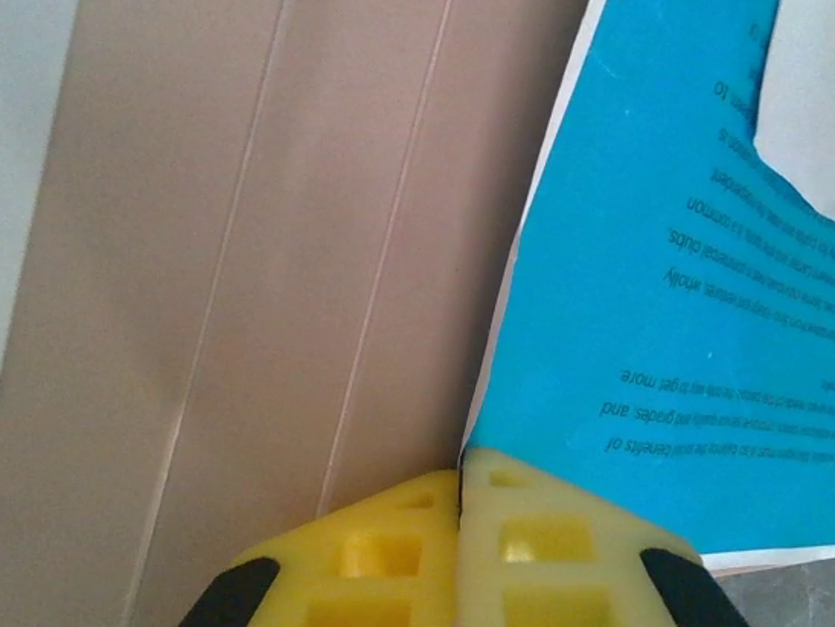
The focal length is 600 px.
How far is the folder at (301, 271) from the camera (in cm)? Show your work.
True size ≈ 6.0 cm
Opposite edges: (34, 215), (489, 311)
Size in pixels = √((489 - 34)² + (311 - 215)²) = 465 px
Distance = focal length × true size / size in pixels = 600 × 6.0 / 465 = 7.7 cm
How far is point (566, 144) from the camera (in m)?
0.092
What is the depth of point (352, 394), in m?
0.084
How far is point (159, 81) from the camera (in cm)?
6.5
